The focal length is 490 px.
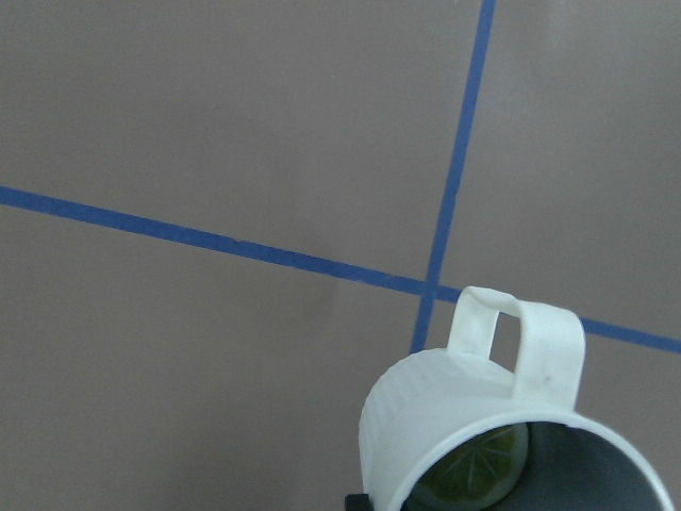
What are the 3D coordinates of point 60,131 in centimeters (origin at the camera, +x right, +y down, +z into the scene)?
(-16.0, -7.3, 28.2)

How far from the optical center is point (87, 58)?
286mm

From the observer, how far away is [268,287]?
302mm

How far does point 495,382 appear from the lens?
166 mm

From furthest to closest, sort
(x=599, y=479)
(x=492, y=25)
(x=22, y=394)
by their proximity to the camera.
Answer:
(x=492, y=25), (x=22, y=394), (x=599, y=479)

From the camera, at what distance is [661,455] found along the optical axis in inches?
13.87

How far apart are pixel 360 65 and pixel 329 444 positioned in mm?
240

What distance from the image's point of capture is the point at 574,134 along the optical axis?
346 millimetres

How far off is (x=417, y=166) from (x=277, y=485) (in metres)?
0.217

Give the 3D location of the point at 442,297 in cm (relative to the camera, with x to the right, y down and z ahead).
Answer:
(6.6, 2.6, 32.3)

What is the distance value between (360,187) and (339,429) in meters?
0.152

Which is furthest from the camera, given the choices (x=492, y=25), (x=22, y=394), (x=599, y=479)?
(x=492, y=25)

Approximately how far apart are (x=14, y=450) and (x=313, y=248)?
20.1 centimetres

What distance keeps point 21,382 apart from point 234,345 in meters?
0.117

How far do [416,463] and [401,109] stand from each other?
242 mm

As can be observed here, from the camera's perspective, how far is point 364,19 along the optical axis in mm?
319

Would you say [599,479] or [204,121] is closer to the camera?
[599,479]

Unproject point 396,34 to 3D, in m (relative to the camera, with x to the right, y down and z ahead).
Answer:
(0.036, -0.146, 0.323)

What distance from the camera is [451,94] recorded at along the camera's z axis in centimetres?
32.9

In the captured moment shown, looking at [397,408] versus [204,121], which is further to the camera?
[204,121]

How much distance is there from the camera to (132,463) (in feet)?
0.926

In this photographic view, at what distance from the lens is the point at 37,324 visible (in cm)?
27.6

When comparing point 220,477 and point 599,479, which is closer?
point 599,479
